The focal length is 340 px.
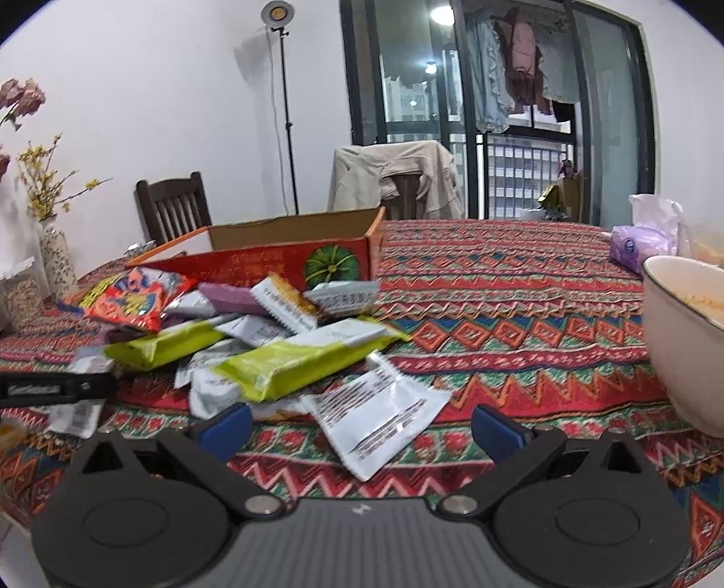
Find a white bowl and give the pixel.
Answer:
[688,344]

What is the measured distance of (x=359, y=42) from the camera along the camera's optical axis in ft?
5.325

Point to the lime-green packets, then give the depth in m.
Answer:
(289, 367), 0.191 m

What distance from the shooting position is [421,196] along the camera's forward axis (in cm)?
123.1

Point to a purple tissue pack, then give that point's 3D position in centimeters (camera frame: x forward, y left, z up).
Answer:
[642,244], at (36.3, -41.8, 12.2)

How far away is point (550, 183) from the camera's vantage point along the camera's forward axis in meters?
3.376

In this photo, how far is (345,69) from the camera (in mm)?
1684

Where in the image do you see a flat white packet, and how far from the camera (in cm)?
(375, 421), 18.2 cm

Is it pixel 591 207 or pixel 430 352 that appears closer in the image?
pixel 430 352

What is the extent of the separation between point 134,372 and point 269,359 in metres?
0.171

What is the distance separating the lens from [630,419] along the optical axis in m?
0.162

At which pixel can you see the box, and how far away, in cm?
(289,258), 33.6 cm

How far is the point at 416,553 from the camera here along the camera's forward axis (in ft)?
0.144

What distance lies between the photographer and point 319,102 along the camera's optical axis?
1.704 m

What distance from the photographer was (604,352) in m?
0.228

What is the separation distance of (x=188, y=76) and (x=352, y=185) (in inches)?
37.18

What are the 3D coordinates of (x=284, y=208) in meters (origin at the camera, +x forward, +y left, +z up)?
(1.991, 0.495, 0.744)

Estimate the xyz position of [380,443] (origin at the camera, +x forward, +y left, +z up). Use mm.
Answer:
(172, -9, -62)

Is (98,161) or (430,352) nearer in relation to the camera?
(430,352)

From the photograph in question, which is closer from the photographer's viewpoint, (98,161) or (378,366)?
(378,366)

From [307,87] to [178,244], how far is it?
1.731m

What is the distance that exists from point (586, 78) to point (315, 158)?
80.66 inches
